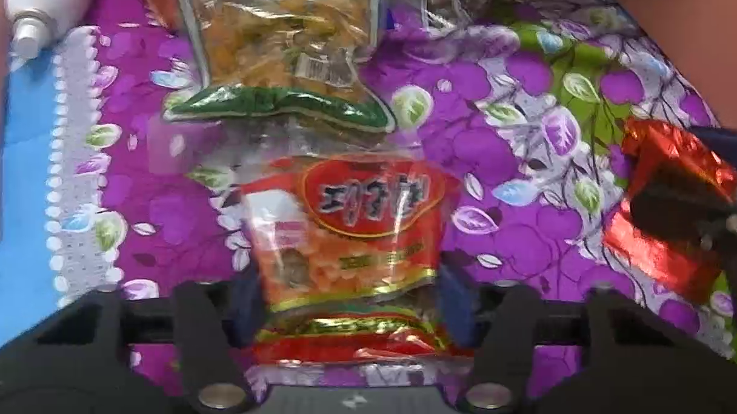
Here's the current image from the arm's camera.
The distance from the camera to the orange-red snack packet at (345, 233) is 14.1 centimeters.
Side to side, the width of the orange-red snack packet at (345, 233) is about 5.8 centimeters.
